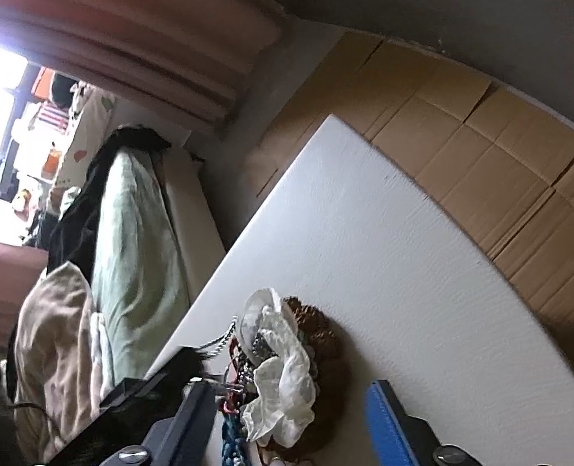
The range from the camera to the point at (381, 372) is 15.2 cm.
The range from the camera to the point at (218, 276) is 29.6 cm.
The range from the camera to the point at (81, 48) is 105.2 cm.
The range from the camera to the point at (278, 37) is 137.5 cm.
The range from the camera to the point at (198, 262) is 84.6 cm.
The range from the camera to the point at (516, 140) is 54.5 cm.
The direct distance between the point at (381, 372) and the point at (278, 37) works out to 155.7 cm.
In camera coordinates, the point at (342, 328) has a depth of 17.9 cm.
